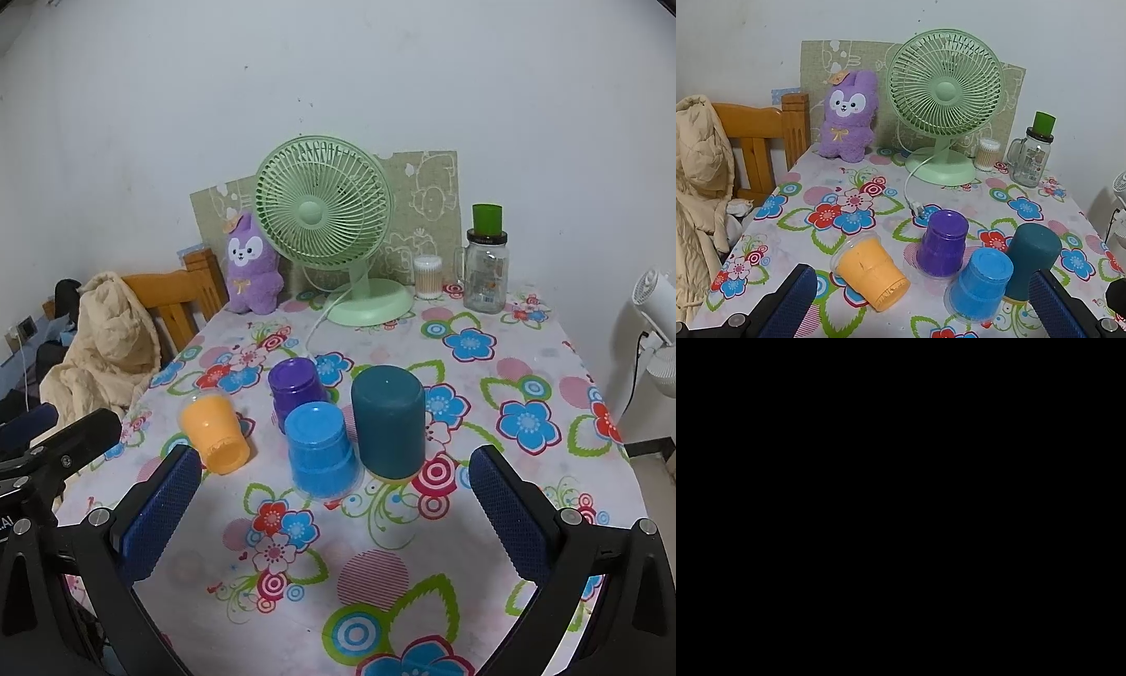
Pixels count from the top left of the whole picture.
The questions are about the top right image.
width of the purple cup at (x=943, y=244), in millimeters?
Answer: 58 mm
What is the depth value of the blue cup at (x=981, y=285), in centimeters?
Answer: 26.2 cm
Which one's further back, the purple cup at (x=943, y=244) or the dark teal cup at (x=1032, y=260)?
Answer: the purple cup
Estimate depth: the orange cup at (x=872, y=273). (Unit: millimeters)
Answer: 275 mm
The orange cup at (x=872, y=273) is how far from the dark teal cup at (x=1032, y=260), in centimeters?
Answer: 18.6 cm
